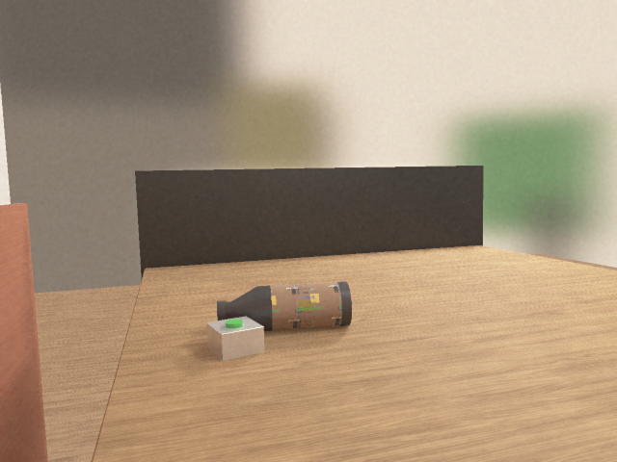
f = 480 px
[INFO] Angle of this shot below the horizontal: 6 deg
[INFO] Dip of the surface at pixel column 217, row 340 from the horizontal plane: 90 deg
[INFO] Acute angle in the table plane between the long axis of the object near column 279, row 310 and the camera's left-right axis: 8 deg
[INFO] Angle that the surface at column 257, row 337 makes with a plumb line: 0 deg
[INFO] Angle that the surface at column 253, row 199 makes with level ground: 90 deg
